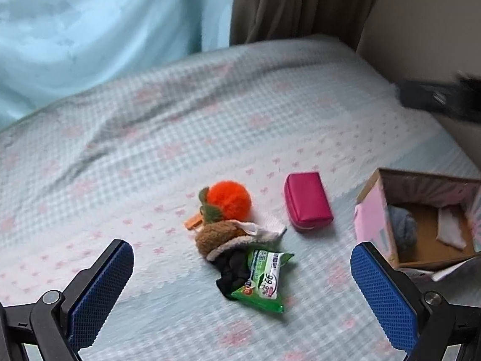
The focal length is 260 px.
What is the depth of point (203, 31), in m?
0.883
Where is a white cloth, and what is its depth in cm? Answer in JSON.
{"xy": [264, 230], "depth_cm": 37.9}
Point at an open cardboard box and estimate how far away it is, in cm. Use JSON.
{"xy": [432, 221], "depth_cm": 44.1}
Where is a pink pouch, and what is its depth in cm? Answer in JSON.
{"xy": [307, 201], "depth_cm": 42.1}
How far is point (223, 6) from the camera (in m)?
0.793
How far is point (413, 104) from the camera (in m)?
0.128
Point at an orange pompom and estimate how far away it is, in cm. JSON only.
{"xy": [230, 200], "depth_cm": 39.1}
